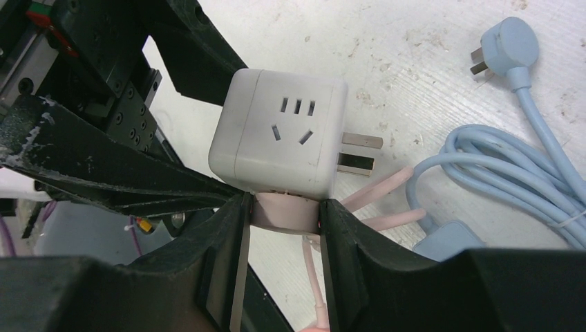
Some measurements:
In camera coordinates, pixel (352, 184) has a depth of 28.6 cm.
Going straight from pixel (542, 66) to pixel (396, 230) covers 16.2 cm.
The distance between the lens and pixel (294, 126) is 13.3 cm.
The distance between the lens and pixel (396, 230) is 26.0 cm.
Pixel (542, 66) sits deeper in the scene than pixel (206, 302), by 14.7 cm.
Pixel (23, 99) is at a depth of 8.8 cm.
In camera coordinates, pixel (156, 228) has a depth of 46.8 cm.
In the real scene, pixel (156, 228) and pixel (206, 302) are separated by 45.2 cm, point to point.
